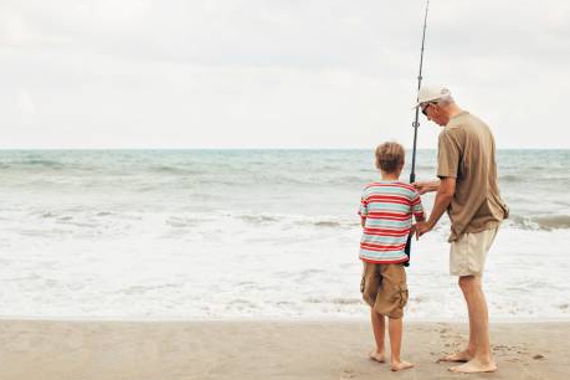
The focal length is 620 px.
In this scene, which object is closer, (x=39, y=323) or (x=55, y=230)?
(x=39, y=323)

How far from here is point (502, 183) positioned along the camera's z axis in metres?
21.9

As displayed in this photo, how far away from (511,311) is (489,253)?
3.05m

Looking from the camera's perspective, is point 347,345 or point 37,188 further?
point 37,188

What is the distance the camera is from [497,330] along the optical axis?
470 cm

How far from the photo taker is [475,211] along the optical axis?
11.6 ft

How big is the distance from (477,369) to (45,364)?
103 inches

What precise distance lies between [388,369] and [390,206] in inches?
40.0

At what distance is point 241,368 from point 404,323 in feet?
5.61

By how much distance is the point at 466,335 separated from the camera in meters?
4.59

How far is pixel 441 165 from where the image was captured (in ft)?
11.4

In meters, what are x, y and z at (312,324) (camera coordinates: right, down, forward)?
(0.22, 1.08, 4.97)

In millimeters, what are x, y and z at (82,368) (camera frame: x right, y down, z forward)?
(-1217, 1072, 3787)

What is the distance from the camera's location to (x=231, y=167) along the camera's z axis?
3388 centimetres

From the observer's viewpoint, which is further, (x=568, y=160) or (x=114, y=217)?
(x=568, y=160)

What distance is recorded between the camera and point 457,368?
366 cm

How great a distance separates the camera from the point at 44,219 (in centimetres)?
1167

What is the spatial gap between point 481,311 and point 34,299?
421 centimetres

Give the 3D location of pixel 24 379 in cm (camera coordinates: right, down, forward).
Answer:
(-148, 108, 359)

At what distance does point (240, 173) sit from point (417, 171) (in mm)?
9583

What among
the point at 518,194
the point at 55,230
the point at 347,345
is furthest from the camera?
the point at 518,194

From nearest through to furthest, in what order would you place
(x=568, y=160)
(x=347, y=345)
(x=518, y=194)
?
(x=347, y=345)
(x=518, y=194)
(x=568, y=160)

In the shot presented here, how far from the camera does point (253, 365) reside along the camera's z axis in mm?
3886
